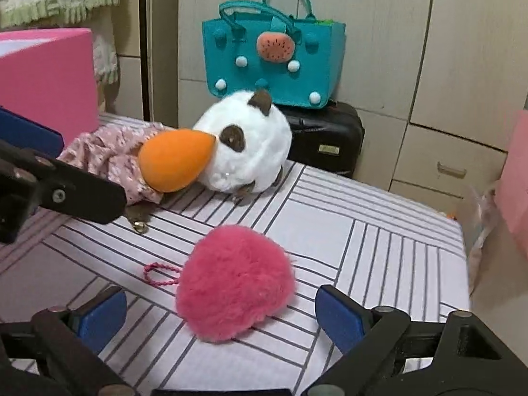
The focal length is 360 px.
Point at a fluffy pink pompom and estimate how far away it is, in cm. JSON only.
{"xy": [237, 278], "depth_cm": 15.7}
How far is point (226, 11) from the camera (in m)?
0.878
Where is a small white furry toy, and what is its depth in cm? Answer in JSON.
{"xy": [253, 134], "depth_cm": 23.7}
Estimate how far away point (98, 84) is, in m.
1.171
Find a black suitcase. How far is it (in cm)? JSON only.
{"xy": [327, 138], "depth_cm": 77.2}
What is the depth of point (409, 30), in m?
0.741
